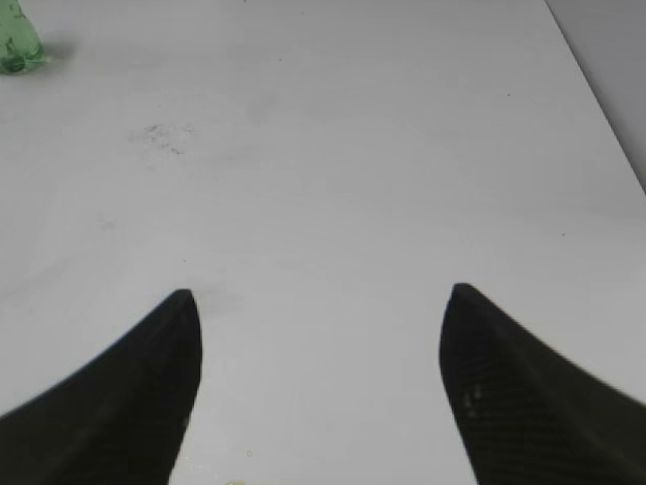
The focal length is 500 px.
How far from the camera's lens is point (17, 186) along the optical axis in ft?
1.442

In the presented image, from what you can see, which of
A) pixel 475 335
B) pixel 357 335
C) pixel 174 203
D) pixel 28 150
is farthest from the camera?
pixel 28 150

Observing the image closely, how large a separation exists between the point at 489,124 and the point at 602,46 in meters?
0.156

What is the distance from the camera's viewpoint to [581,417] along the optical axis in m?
0.071

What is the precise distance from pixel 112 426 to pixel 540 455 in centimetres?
6.2

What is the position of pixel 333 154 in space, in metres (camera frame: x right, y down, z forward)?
(0.010, -0.080, 0.457)

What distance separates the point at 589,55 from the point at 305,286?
0.402 m

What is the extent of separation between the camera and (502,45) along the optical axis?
1.797ft

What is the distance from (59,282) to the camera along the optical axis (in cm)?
38.3

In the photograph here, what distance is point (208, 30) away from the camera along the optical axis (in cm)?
57.5

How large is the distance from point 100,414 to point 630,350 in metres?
0.368

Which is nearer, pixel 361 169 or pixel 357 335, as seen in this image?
pixel 357 335

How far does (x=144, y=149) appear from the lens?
1.524ft

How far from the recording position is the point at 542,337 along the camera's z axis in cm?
35.3

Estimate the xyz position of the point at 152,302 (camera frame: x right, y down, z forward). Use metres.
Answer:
(-0.124, 0.044, 0.372)

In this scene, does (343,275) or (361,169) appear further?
(361,169)

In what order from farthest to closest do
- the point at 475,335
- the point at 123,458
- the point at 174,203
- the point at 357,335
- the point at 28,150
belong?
the point at 28,150 > the point at 174,203 > the point at 357,335 > the point at 475,335 > the point at 123,458

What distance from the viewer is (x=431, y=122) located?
479 millimetres

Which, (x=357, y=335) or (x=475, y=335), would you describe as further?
(x=357, y=335)

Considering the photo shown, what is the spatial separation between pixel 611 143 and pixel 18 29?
1.935 feet

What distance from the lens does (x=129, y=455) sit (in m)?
0.079

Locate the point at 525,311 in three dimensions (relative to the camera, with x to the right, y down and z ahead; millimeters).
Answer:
(145, 49, 364)

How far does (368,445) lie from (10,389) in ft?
0.766
